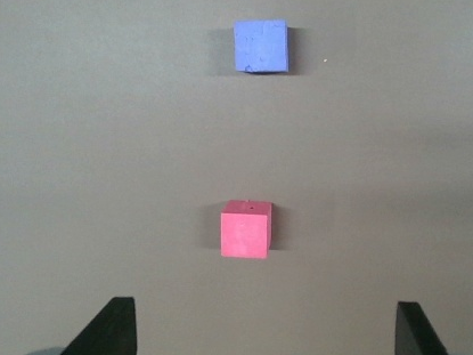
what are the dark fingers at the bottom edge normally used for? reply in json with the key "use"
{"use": "gripping and picking up objects"}
How wide do my fingers need to spread to hold the red cube located at 246,230 (cm)? Tell me briefly.
Around 6.7 cm across.
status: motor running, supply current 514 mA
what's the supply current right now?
514 mA
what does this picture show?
a pink cube and a blue cube sit apart on a plain grey surface, with two dark gripper fingers at the bottom edge.
